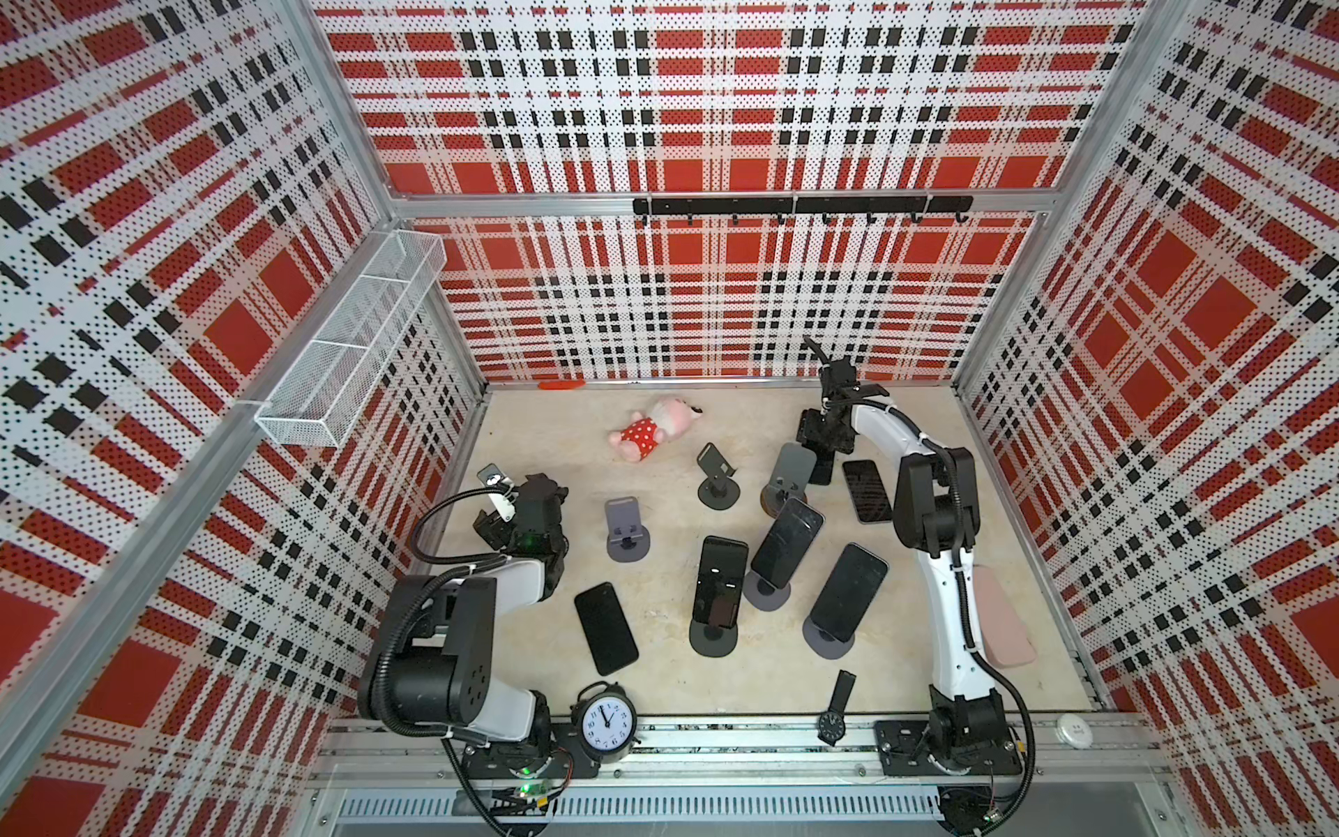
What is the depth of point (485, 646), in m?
0.48
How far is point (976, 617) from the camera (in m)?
0.67
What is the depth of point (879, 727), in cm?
76.4
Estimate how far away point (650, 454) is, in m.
1.08
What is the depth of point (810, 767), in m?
0.74
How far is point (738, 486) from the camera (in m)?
1.05
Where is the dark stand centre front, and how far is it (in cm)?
(709, 639), 84.8 cm
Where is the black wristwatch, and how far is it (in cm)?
(831, 724), 76.8 cm
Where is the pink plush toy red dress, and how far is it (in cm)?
(640, 436), 105.0 cm
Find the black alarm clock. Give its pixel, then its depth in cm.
(604, 715), 75.3 cm
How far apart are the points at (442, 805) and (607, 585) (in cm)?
37.1
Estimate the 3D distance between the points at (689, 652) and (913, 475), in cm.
46.5
